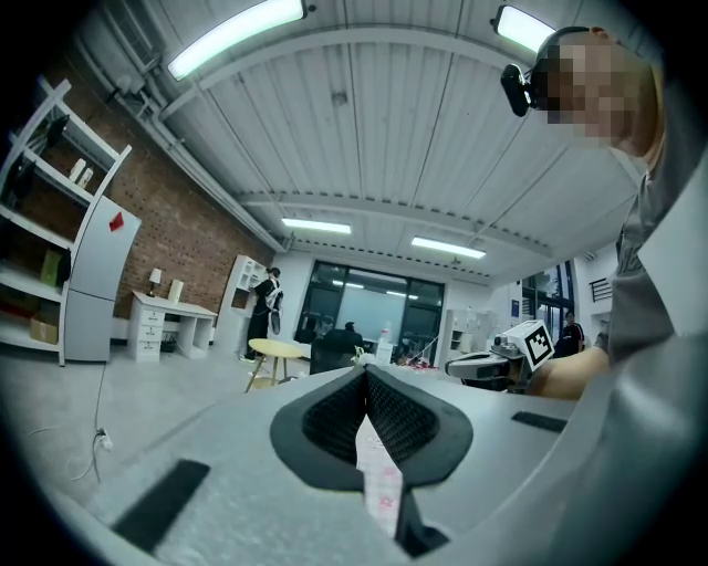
far object the surface at (434, 158) vs the surface at (273, 164) ... the surface at (273, 164)
more remote of the surface at (376, 284) and the surface at (483, 242) ... the surface at (376, 284)
depth order the surface at (511, 285) vs the surface at (291, 367) - farther ... the surface at (511, 285)
